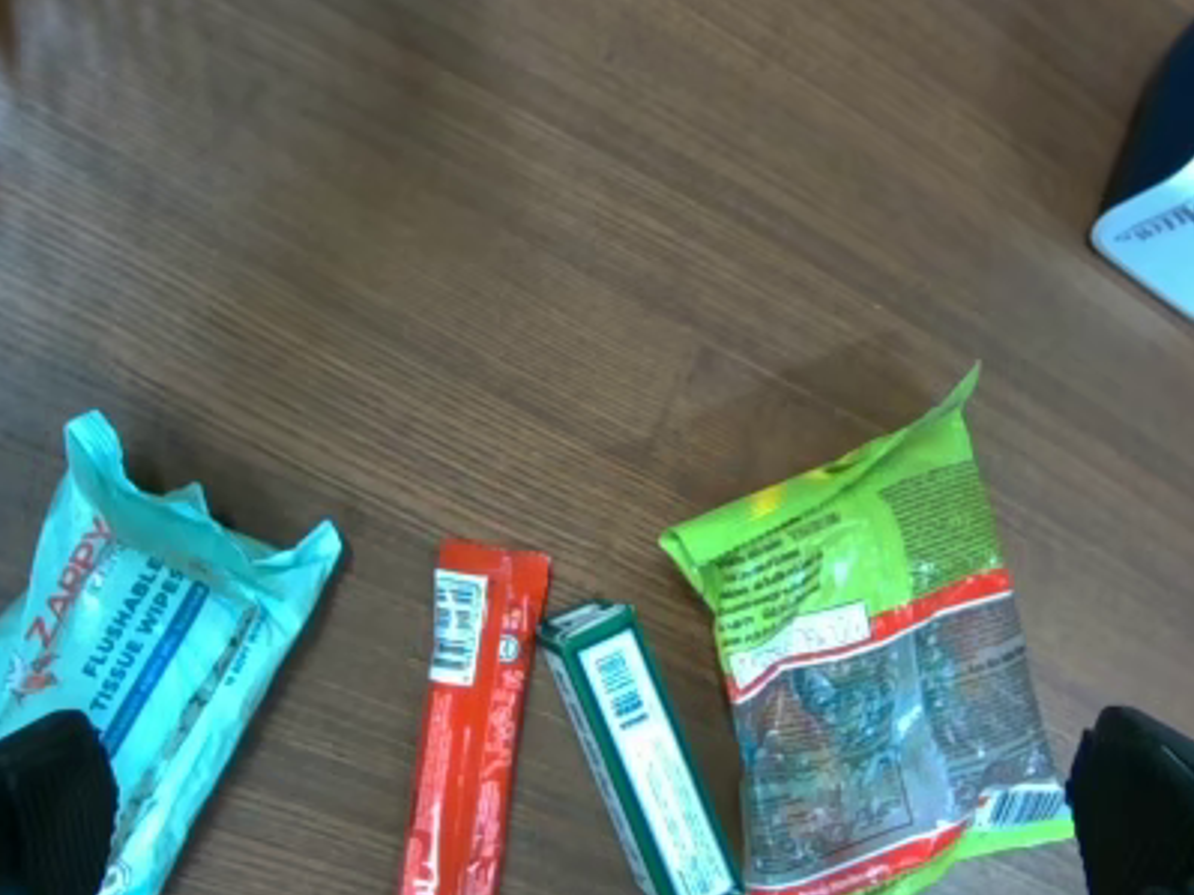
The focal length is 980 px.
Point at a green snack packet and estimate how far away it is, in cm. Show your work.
Location: (845, 570)
Edge pixels: (821, 467), (913, 894)
Apparent size = √((913 - 821)² + (894 - 467)²) = 437 px
Real size ≈ 14.3 cm
Distance from the camera = focal length × real size / apparent size = 980 × 14.3 / 437 = 32.1 cm
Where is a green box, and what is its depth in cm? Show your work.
Location: (599, 657)
Edge pixels: (598, 783), (687, 747)
Apparent size = √((687 - 598)² + (783 - 747)²) = 96 px
Real size ≈ 2.7 cm
Distance from the camera = focal length × real size / apparent size = 980 × 2.7 / 96 = 27.6 cm
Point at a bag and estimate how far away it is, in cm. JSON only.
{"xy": [148, 633], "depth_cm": 24.1}
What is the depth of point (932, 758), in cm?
31.0
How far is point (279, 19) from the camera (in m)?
0.300
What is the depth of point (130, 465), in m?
0.274
